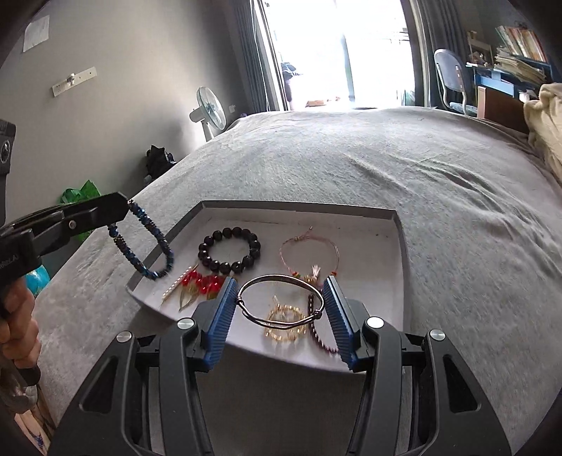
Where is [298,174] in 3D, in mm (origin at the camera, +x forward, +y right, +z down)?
(415, 40, -110)

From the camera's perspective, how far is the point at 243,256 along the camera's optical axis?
0.884 ft

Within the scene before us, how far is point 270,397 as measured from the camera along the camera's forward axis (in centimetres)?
13.7

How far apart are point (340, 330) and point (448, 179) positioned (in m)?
0.403

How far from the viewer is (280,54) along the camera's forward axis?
209.0cm

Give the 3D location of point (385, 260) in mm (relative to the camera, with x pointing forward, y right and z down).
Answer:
(221, 121, 34)

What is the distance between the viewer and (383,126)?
1.914 feet

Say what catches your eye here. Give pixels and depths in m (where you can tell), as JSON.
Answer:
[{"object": "tray", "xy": [398, 245], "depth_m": 0.209}, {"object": "blue beaded bracelet", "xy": [147, 241]}, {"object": "metal bangle", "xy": [277, 301]}]

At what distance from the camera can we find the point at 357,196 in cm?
32.9

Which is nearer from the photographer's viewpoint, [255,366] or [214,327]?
[214,327]

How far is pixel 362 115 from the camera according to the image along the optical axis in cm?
70.2

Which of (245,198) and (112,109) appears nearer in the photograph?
(245,198)

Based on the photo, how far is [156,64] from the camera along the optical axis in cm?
113.0

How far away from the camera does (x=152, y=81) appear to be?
1.167m

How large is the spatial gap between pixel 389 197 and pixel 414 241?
4.05 inches

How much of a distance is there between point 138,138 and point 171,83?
0.578 m

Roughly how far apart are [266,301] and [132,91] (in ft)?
5.649

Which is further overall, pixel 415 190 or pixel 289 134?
pixel 289 134
